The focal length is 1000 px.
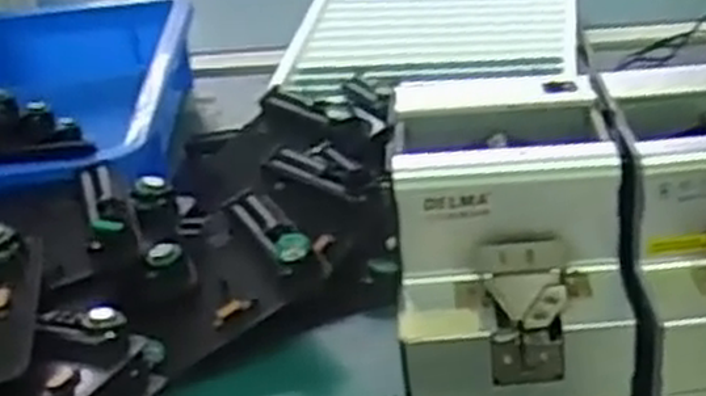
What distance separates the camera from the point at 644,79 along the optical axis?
635mm

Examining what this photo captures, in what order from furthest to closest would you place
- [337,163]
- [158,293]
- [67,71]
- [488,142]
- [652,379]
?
[67,71], [337,163], [158,293], [488,142], [652,379]

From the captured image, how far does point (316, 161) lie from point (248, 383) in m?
0.18

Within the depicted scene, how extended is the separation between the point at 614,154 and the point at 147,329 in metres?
0.31

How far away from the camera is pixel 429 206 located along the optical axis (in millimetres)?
543

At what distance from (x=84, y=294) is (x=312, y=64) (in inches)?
17.58

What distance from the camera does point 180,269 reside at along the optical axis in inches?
27.02

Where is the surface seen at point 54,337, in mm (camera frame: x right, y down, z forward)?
(-170, 82, 606)

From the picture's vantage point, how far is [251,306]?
0.65m

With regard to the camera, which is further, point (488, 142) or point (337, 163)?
point (337, 163)

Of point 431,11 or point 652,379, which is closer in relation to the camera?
point 652,379

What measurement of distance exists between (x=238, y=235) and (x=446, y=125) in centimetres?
17.7

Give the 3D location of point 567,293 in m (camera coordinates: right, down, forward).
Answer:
(0.115, 0.051, 0.529)

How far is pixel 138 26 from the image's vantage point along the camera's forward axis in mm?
1100

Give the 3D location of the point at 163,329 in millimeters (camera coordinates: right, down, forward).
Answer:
(-118, 84, 655)

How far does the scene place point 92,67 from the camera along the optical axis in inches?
43.94

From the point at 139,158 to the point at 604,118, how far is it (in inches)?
13.91

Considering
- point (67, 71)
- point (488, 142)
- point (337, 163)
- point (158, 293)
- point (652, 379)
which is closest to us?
point (652, 379)

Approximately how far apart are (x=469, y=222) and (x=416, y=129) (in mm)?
91

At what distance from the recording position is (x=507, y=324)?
52.0 cm

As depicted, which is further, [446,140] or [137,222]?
[137,222]

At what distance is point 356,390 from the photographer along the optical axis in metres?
0.65

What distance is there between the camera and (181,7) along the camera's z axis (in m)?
1.06
